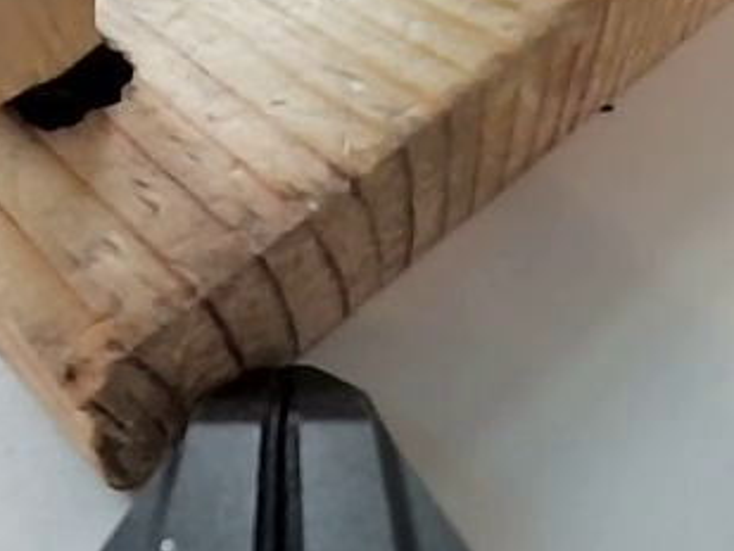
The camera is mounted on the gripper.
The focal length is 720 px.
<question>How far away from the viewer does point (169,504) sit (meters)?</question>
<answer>It's 0.07 meters away.</answer>
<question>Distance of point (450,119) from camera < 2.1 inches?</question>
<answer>No</answer>
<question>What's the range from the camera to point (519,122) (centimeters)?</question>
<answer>I'd estimate 11 centimeters.</answer>
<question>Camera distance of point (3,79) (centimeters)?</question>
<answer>About 9 centimeters from the camera.</answer>
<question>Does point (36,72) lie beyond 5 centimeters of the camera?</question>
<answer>Yes</answer>
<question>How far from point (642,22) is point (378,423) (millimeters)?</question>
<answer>That's roughly 84 millimeters.</answer>
